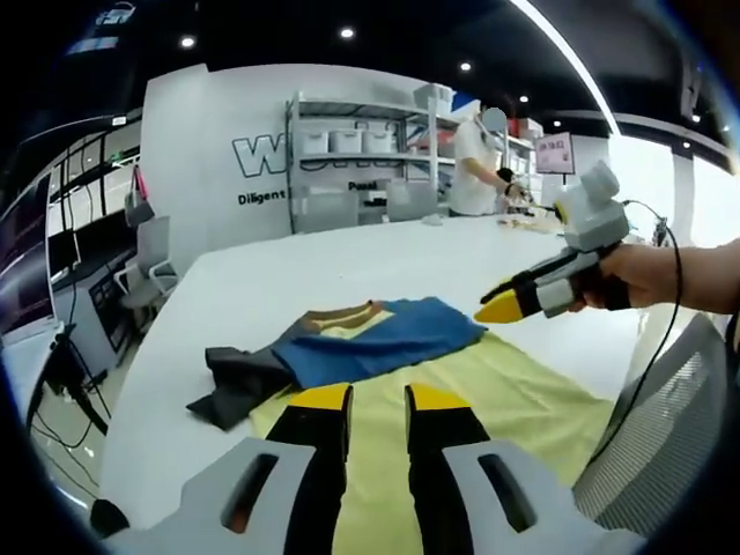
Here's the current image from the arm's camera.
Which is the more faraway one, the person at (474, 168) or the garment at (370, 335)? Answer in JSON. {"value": "person"}
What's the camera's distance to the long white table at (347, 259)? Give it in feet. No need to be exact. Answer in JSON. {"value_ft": 2}
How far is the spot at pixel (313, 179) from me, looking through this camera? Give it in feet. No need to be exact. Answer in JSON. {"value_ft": 8}
